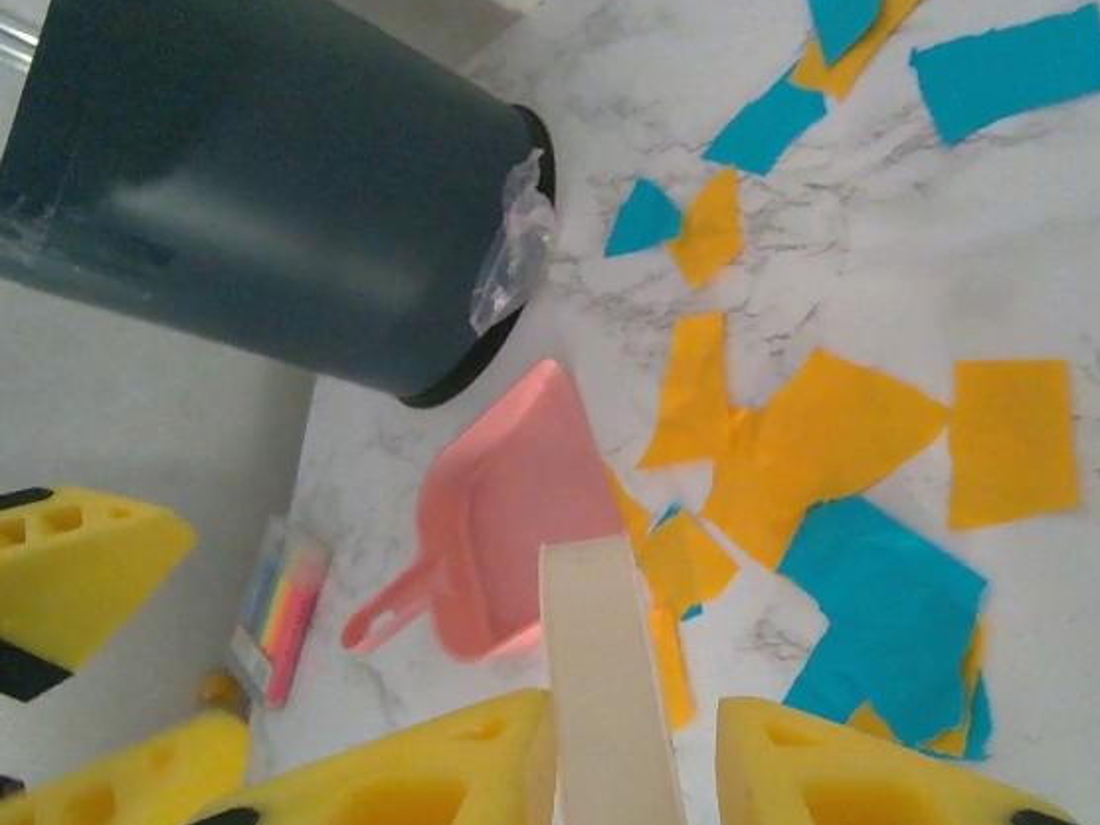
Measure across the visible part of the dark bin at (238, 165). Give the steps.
Physical size ≈ 20.2 cm
Edges: (231, 343), (337, 5)
Size in pixels = sqrt((337 - 231)^2 + (343 - 5)^2) = 354 px
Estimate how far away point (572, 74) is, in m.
0.522
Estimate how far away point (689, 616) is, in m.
0.340
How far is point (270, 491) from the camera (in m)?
0.786
